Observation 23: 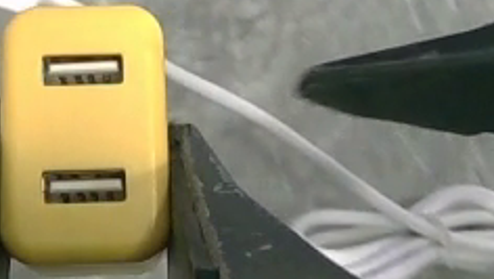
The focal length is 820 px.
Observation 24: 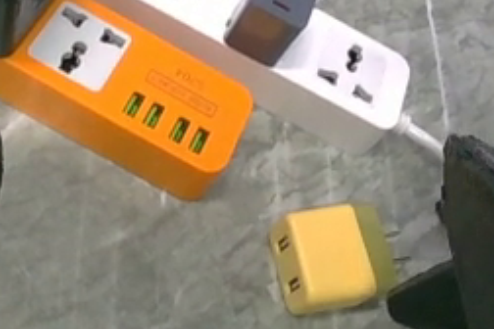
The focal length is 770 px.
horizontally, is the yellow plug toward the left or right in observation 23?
left
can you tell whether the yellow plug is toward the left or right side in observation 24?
right
